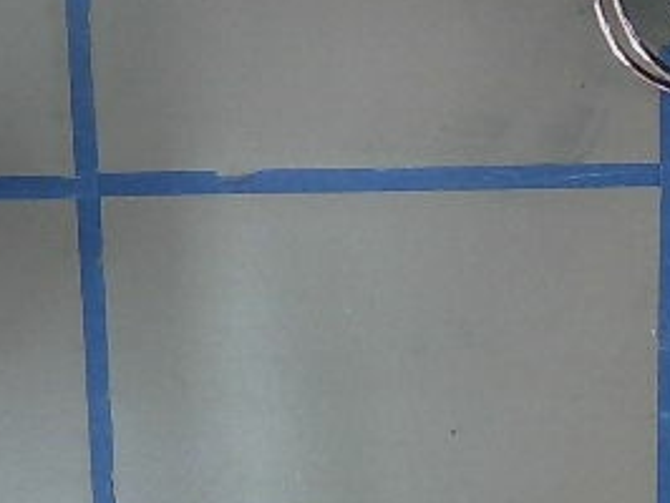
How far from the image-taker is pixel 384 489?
50.4 cm

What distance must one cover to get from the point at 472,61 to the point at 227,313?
147mm

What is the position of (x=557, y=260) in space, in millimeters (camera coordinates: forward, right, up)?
(479, 93, -4)

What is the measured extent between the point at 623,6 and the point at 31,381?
0.29 meters

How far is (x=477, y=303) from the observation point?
48.6 centimetres

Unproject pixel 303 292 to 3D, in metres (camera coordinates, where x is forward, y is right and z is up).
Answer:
(0.497, -0.013, -0.017)

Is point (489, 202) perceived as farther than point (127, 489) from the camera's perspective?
No

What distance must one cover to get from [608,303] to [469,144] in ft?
0.29

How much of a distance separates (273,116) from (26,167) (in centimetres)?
10.5

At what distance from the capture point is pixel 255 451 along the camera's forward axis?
51.0 cm

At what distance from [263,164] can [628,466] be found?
0.20m

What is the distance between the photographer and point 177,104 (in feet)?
1.62

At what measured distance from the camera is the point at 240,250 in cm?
49.8

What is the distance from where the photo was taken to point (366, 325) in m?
0.49

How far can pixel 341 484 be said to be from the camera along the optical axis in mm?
506

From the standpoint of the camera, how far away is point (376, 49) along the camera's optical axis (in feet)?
1.57

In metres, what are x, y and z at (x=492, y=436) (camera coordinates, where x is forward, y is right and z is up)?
(0.494, 0.067, -0.079)

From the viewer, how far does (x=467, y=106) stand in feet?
1.56

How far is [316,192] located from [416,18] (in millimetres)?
83

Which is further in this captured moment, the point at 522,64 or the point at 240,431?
the point at 240,431
